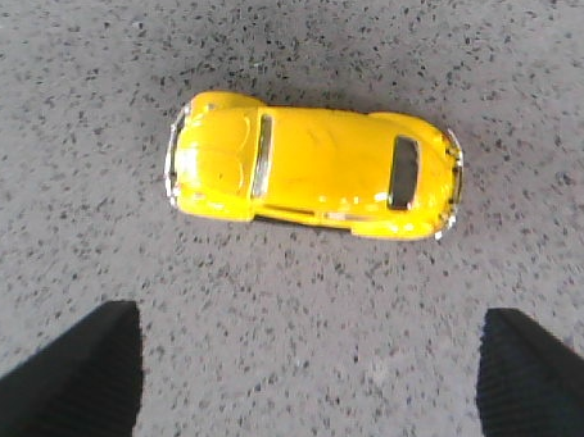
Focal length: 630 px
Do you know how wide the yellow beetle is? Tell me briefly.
To fit around the yellow beetle, the fingers should spread 4.2 cm.
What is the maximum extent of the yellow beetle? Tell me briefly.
Measured end to end, the yellow beetle is approximately 11.2 cm.
